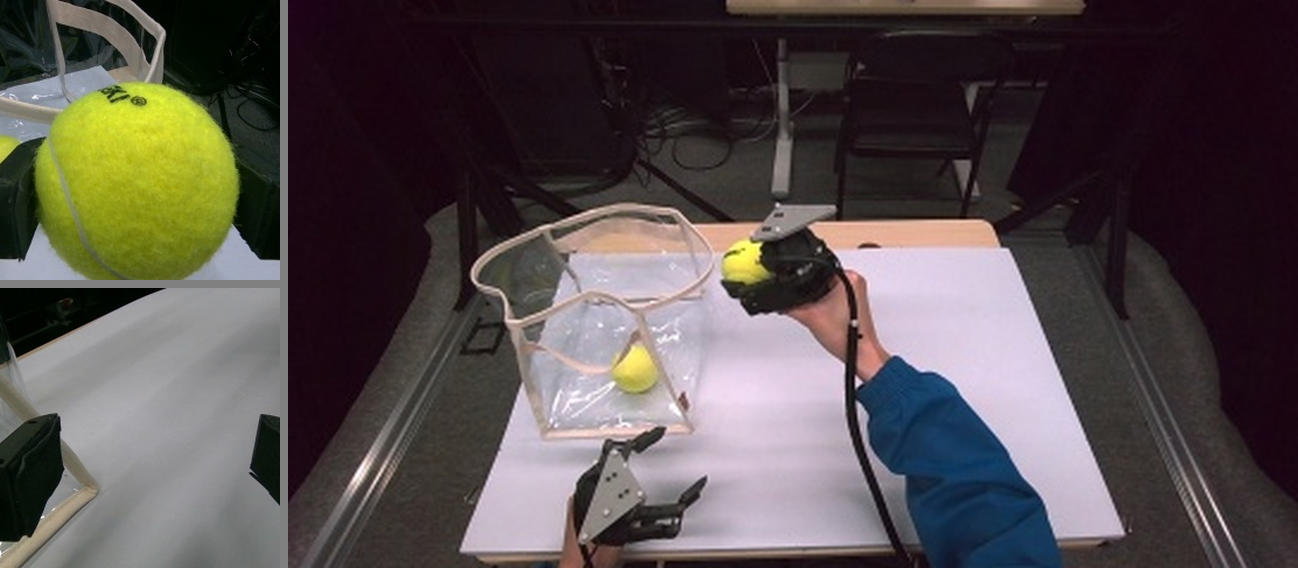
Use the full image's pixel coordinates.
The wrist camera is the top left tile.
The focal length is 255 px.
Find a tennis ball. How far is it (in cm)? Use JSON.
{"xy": [136, 181], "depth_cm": 6.1}
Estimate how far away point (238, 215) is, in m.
0.083
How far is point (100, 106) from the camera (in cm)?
7.0
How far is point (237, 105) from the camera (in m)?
1.603
